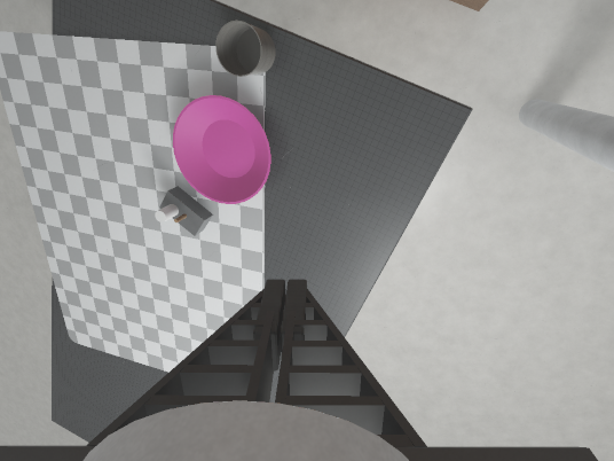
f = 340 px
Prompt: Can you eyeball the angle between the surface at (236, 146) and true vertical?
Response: ~90 deg

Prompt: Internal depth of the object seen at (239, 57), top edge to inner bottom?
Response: ~0.04 m

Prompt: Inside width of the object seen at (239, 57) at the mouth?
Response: ~0.05 m

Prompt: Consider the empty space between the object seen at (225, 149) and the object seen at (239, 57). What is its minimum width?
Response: ~0.03 m

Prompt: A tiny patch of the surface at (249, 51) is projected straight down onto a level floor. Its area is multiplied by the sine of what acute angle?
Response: ~90 deg

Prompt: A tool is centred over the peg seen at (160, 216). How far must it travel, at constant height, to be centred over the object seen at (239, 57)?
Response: ~0.25 m

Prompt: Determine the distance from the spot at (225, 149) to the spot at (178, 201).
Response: ~0.11 m

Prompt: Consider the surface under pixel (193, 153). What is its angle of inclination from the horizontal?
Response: ~36 deg

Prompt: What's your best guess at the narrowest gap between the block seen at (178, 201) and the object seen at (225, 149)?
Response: ~0.03 m

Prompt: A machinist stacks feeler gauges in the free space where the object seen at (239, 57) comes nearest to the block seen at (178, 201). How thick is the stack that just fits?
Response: ~0.20 m

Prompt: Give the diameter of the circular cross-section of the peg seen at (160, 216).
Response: ~0.02 m

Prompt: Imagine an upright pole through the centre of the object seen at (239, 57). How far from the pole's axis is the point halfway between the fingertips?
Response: ~0.18 m

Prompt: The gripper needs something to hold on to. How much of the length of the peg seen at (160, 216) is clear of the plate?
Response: ~0.03 m

